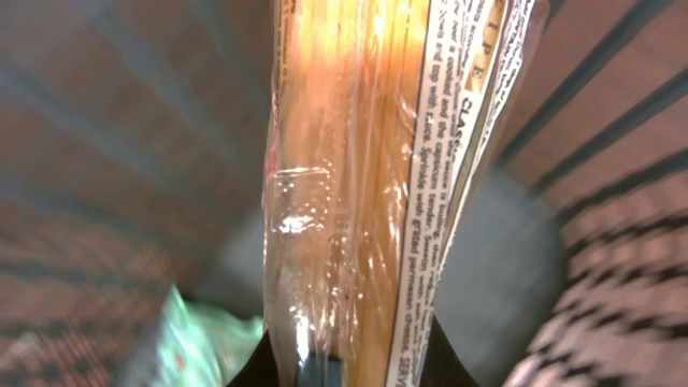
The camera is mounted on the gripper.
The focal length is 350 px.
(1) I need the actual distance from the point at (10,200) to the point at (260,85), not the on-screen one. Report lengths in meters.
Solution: 0.132 metres
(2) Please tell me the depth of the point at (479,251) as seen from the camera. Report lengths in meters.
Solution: 0.293 metres
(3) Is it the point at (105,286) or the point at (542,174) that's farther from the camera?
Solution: the point at (542,174)
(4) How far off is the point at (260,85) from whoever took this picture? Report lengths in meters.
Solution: 0.214 metres
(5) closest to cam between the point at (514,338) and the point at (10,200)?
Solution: the point at (10,200)
